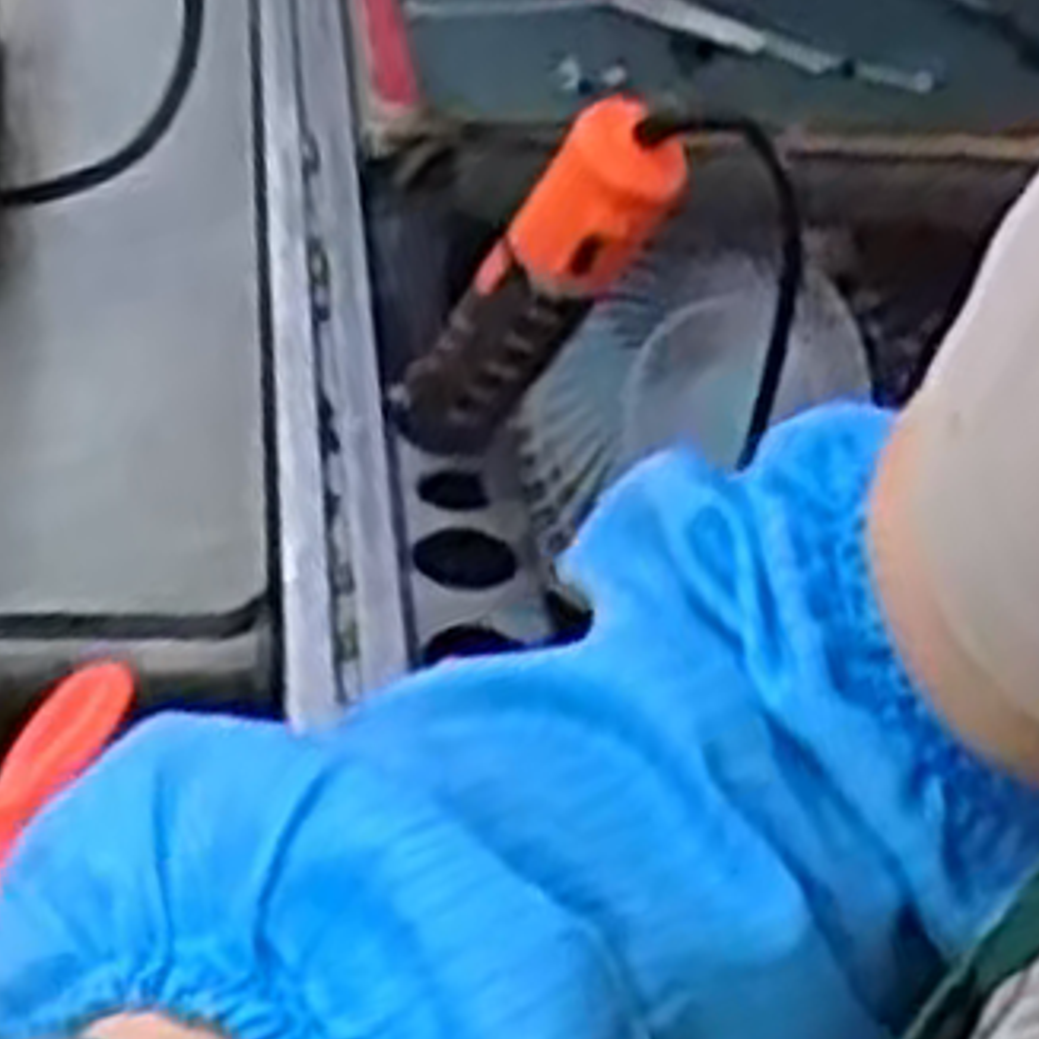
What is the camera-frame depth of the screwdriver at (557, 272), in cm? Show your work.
Edge pixels: (648, 112), (424, 448)
True size across the line of sight ≈ 14.6 cm
Size in pixels = √((648 - 424)² + (448 - 112)²) = 404 px
Focal length ≈ 2500 px
Distance from the camera = focal length · true size / size in pixels = 2500 · 14.6 / 404 = 90.3 cm
